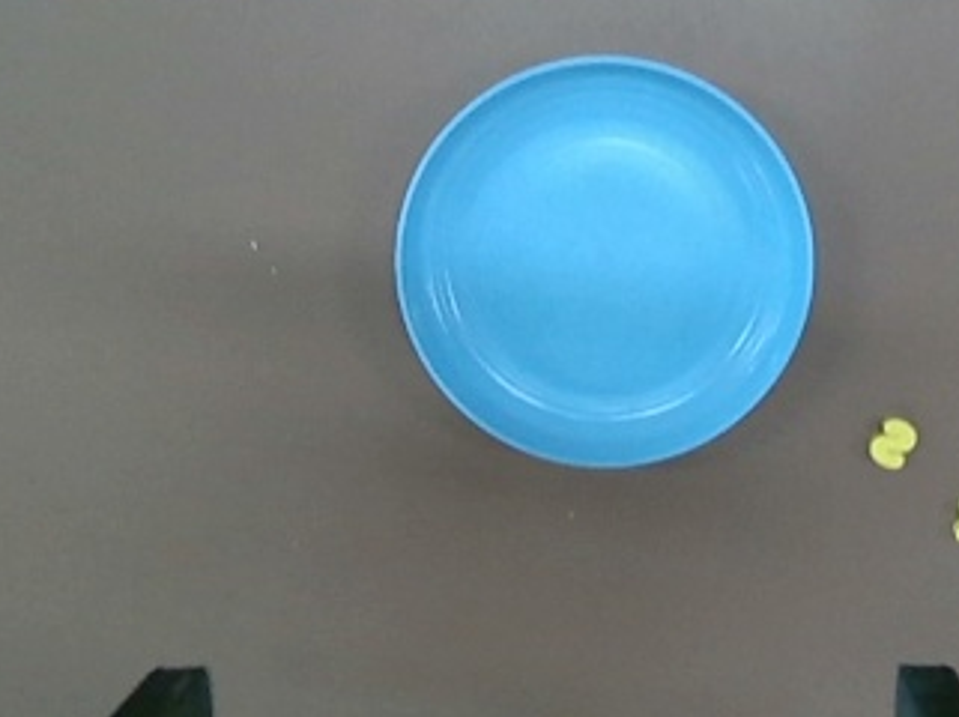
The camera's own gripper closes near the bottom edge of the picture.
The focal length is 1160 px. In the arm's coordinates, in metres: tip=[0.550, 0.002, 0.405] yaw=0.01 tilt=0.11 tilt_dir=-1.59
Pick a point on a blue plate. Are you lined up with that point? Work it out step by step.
Blue plate: pixel (604, 240)
Where the gripper would land: (611, 218)
Offset right in the picture ≈ -0.004 m
Offset up in the picture ≈ -0.011 m
Picture right, in the arm's axes = (cos(yaw), sin(yaw)) = (cos(0.01), sin(0.01)) = (1.000, 0.010)
Picture up, in the arm's axes = (-sin(yaw), cos(yaw)) = (-0.010, 1.000)
Move = offset right × picture right + offset up × picture up = -0.004 × (1.000, 0.010) + (-0.011) × (-0.010, 1.000) = (-0.004, -0.011) m
Goal = tip + move = (0.550, 0.002) + (-0.004, -0.011) = (0.546, -0.009) m
Distance to move = √((-0.004)² + (-0.011)²) = 0.012 m
Lined up (within 0.02 m)? 0.012 < 0.02, so yes
